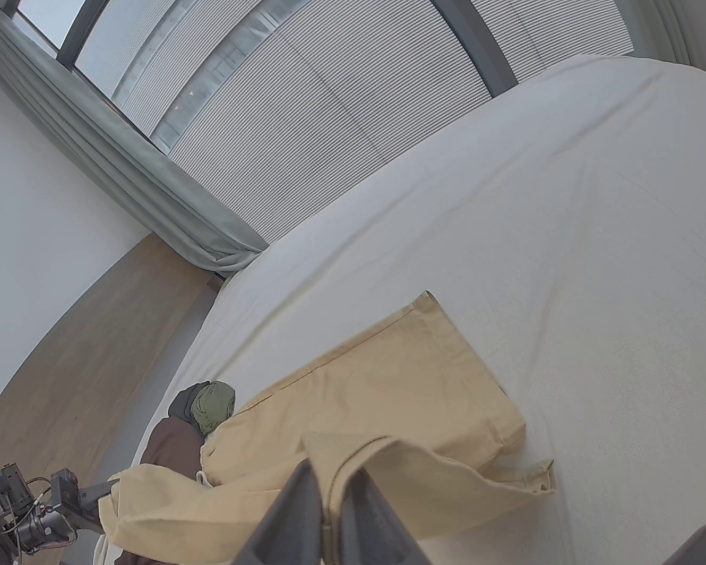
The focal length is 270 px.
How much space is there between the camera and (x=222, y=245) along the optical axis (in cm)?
126.2

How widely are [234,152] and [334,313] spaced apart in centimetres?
107.2

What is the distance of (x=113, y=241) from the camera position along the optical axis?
0.995 metres

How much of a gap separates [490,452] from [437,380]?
97mm

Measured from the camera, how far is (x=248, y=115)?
1.080m

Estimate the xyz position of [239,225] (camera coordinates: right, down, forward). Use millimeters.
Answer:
(-552, -287, 1282)

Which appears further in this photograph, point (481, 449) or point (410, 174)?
point (410, 174)

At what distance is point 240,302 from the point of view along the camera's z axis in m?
0.946

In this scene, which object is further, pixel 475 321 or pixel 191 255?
pixel 191 255

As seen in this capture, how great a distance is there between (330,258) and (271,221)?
2.627 feet

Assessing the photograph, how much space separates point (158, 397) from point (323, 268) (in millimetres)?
814

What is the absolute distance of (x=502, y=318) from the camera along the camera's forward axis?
278 millimetres

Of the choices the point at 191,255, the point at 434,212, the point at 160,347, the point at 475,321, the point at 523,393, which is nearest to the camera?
the point at 523,393

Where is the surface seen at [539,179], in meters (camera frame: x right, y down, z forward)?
(0.307, -0.174, 0.400)

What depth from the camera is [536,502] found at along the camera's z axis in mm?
141

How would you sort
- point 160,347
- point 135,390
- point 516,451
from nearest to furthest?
point 516,451 → point 135,390 → point 160,347

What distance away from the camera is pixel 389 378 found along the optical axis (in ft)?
1.013

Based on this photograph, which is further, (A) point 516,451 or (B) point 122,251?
(B) point 122,251

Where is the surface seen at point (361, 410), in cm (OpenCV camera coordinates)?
(1.1, 14.3, 28.9)

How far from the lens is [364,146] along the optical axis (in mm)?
1182

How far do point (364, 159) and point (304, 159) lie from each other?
0.268m

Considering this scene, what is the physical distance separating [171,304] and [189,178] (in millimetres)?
598

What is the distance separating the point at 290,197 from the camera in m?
1.299
